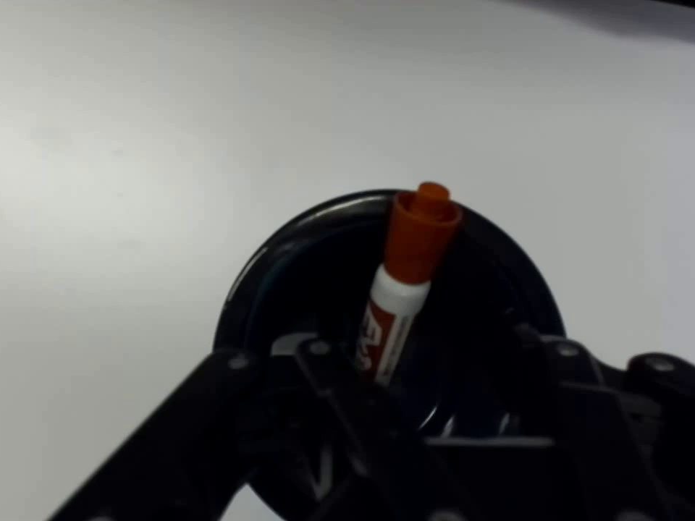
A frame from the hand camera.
<question>how far is the spot at pixel (81, 134) from the slim marker at (399, 312) in real life
Use cm.</question>
<answer>Approximately 18.5cm</answer>
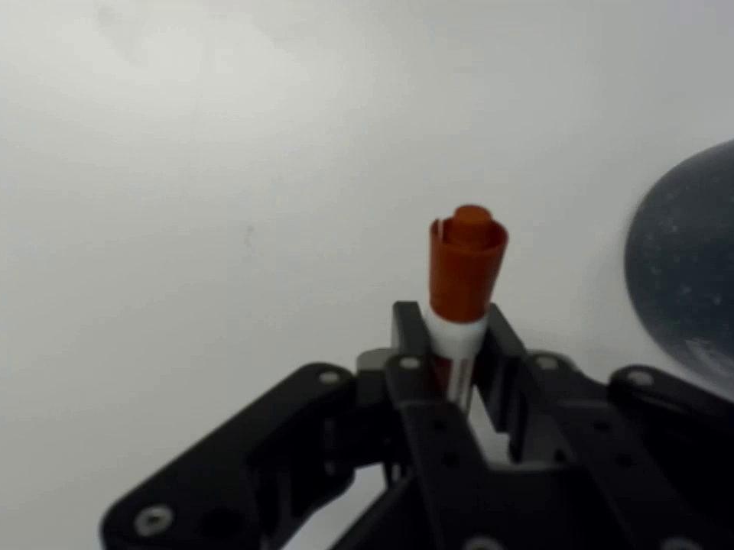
<question>how far is the spot at pixel (670, 210) from the orange-capped marker at (466, 268) in real life
Use cm.</question>
<answer>Approximately 11.3cm</answer>
